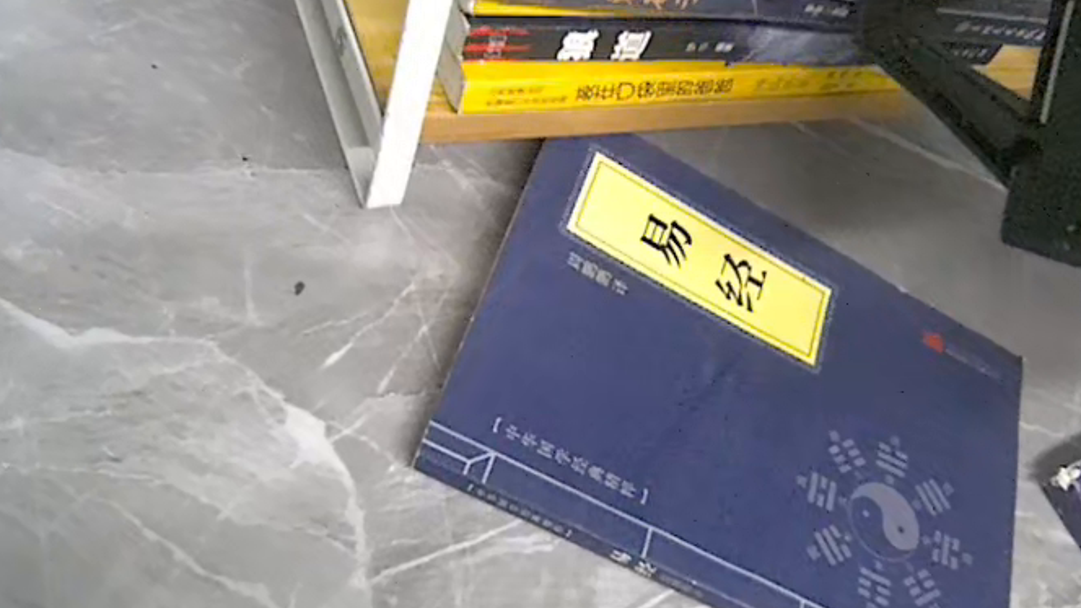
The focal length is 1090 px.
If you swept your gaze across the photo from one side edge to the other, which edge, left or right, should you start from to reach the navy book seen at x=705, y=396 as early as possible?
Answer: right
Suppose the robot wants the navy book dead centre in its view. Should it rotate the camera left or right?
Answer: right
